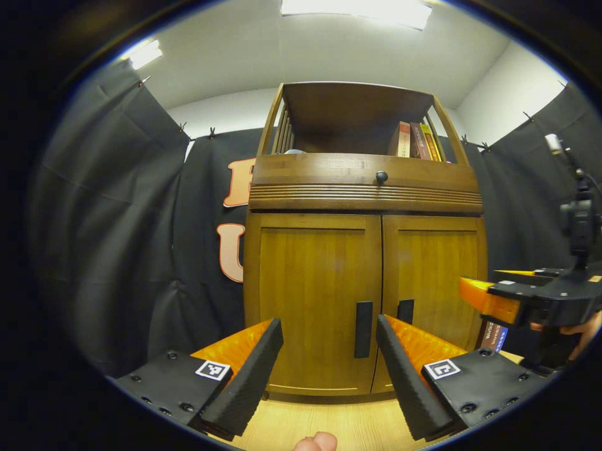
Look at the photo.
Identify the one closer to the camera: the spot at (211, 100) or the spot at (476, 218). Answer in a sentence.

The spot at (211, 100) and the spot at (476, 218) differ in depth, and the closer of them is the spot at (476, 218).

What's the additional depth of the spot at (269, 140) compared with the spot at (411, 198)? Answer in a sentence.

Relative to the camera, the spot at (269, 140) is deeper than the spot at (411, 198) by 14.3 cm.

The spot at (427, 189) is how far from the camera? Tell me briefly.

The depth at the spot at (427, 189) is 37.3 cm.

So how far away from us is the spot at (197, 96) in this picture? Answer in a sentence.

Along the camera's viewing axis, the spot at (197, 96) is 190.6 cm out.

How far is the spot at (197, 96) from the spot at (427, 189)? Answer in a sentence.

The vector from the spot at (197, 96) to the spot at (427, 189) has a length of 298.8 cm.

